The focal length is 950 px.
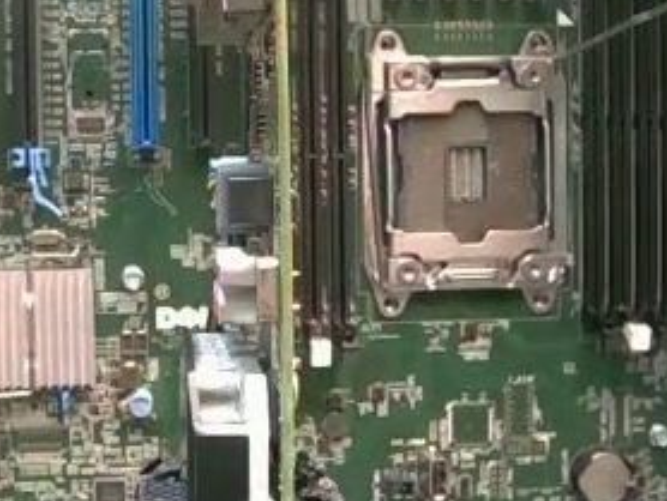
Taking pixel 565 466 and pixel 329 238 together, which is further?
pixel 565 466

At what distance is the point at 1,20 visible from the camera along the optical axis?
0.316m

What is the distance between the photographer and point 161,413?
1.104 ft

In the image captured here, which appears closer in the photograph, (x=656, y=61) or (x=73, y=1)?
(x=73, y=1)

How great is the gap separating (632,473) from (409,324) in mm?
101

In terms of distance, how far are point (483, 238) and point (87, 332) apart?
146 millimetres

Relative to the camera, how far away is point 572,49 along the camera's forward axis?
1.132 ft

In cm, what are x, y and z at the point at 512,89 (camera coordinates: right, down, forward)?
(6.3, -5.8, 35.0)

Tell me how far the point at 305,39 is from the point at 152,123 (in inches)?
2.48

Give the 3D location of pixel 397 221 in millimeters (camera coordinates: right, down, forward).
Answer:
(22, -11, 346)

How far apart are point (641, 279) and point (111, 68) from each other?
0.208 m

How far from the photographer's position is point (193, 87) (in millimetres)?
330

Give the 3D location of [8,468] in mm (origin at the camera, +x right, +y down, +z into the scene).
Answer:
(-115, 78, 326)

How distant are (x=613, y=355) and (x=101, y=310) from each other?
0.189 meters

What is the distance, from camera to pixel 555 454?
36.9 cm

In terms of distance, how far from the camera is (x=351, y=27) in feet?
1.121

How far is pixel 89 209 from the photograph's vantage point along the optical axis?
32.6 cm

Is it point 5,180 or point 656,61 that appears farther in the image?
point 656,61

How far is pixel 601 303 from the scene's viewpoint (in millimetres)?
364

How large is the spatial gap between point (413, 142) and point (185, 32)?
0.091m

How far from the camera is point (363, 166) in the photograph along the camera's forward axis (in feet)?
1.127
